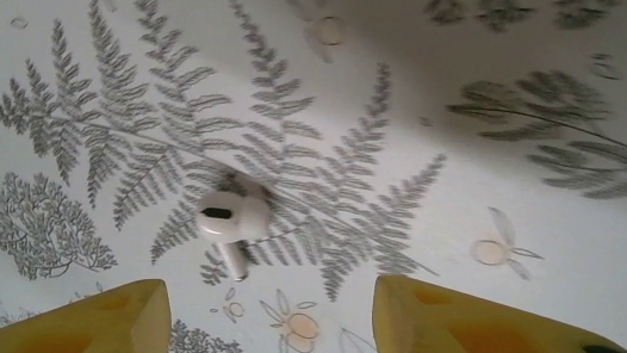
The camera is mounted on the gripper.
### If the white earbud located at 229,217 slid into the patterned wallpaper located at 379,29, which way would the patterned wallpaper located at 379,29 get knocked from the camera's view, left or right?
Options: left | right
right

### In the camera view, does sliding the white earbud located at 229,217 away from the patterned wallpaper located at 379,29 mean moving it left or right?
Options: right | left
left

